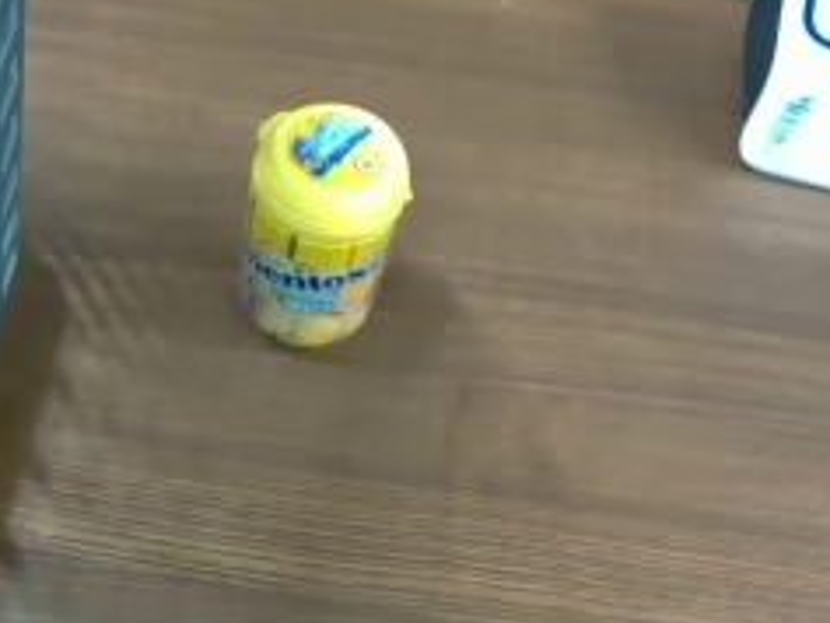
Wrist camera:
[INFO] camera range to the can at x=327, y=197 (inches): 16
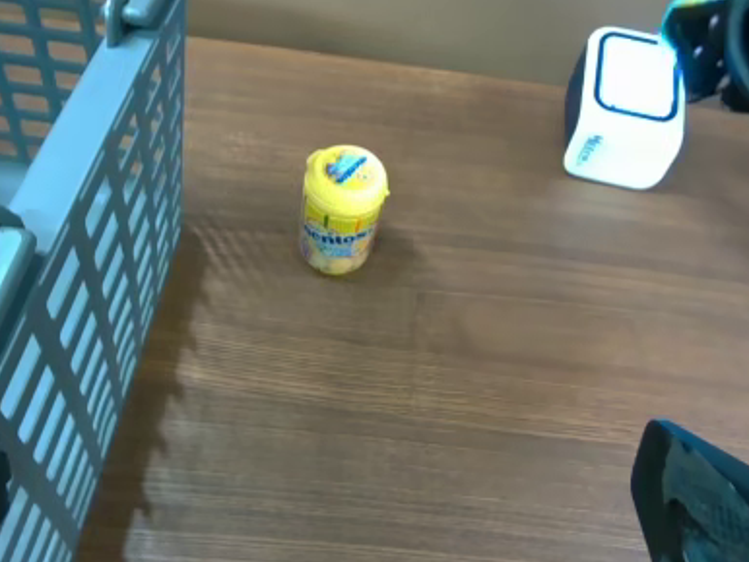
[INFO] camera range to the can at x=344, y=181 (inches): 17
